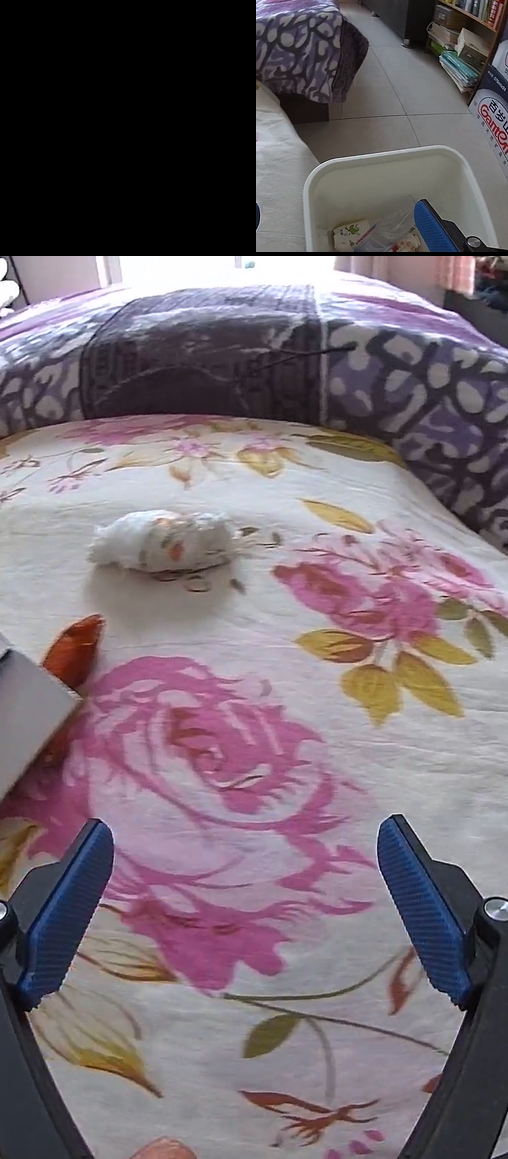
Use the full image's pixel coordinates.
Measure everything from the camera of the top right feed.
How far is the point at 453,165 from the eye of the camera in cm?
27.1

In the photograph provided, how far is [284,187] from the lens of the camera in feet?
0.63

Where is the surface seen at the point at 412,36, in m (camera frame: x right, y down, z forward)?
(0.205, -0.539, 1.076)

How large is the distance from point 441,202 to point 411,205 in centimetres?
6.3

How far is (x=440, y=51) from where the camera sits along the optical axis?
0.98 m

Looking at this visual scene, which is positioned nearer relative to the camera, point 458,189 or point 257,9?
point 458,189

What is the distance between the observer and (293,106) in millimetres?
539

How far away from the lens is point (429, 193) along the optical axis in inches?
12.70

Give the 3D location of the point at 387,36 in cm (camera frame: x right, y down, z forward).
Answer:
(6.5, -62.7, 125.3)

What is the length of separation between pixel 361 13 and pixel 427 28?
931 mm

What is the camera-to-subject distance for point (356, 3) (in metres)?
1.98

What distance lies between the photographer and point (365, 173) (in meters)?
0.25

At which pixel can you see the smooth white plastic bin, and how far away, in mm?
[385, 161], 245 mm

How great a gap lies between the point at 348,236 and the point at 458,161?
278mm

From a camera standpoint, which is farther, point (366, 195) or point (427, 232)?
point (366, 195)

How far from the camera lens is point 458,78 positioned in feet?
2.66

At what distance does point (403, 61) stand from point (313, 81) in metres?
0.71

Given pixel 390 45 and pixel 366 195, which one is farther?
pixel 390 45
